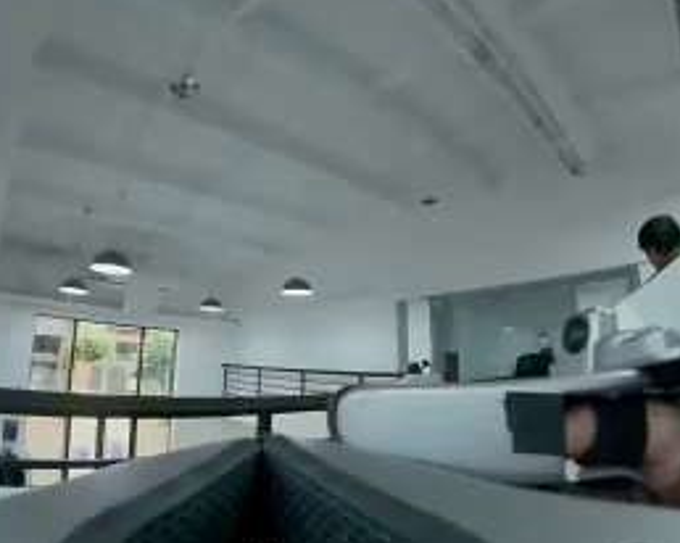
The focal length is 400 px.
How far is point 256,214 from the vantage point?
21.474 ft

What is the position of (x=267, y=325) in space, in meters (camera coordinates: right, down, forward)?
(-1.343, 1.028, 7.346)

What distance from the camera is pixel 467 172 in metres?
5.466

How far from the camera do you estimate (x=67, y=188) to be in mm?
4855

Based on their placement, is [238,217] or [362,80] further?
[238,217]

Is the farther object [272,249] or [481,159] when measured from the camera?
[272,249]

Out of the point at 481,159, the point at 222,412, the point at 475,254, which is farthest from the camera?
the point at 475,254

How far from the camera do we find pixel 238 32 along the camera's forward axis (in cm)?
271.3

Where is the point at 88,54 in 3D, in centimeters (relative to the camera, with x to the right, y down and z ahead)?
(-216.9, -196.1, 278.8)

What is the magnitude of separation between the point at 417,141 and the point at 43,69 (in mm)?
4067

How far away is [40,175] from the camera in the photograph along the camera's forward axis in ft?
14.501

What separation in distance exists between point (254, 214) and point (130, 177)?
7.287ft

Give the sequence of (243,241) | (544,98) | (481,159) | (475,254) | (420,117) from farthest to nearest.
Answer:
1. (243,241)
2. (475,254)
3. (481,159)
4. (420,117)
5. (544,98)

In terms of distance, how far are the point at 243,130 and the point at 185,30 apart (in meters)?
1.527

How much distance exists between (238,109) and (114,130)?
1.545 m

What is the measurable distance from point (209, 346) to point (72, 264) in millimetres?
2961

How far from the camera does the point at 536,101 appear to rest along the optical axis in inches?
136.90

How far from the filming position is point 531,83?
3.254m

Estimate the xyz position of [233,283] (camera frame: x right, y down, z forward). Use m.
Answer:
(-2.109, 0.245, 7.688)

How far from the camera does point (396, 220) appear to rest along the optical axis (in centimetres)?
660.9

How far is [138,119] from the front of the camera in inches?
151.60

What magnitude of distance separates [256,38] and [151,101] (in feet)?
4.894

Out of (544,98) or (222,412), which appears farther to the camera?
(544,98)
